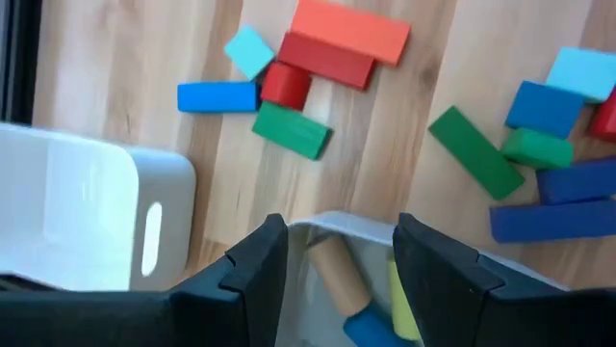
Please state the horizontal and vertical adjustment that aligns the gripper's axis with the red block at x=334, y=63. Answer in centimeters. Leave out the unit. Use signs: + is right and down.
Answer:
(1, -6)
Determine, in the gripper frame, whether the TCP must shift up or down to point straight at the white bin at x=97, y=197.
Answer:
down
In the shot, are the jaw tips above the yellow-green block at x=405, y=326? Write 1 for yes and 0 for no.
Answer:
1
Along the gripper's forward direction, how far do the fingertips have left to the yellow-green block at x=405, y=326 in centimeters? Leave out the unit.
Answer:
8
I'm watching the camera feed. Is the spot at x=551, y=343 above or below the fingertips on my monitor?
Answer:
below
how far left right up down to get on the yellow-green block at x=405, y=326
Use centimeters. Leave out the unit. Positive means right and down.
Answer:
(6, 13)
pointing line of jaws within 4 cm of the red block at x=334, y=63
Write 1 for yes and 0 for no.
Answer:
0
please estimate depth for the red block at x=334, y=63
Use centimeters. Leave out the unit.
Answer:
24
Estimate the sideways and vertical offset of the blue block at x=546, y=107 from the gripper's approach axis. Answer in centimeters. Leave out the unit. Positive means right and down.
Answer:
(15, -3)
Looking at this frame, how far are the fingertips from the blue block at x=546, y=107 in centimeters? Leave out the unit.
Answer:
19
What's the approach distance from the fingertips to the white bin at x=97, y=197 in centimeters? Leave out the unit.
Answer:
19
